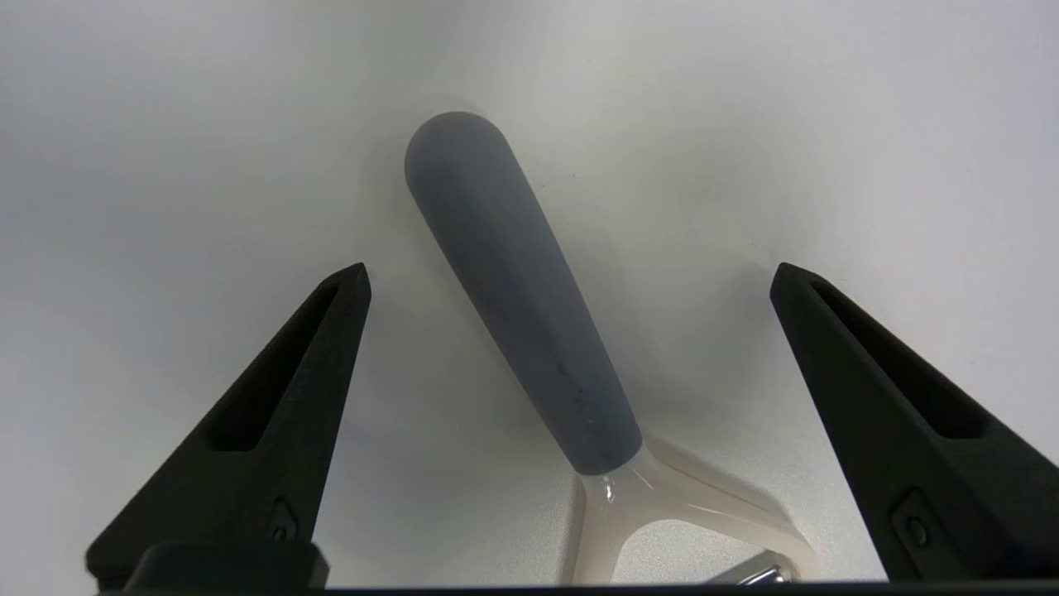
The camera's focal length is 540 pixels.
Question: width of the peeler handle in mm? Format: JSON
Answer: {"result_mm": 23}

Question: Please tell me how long the peeler handle is. Give it in mm. Format: JSON
Answer: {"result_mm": 92}

Question: Say the depth of the peeler handle. Give it in mm. Format: JSON
Answer: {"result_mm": 114}

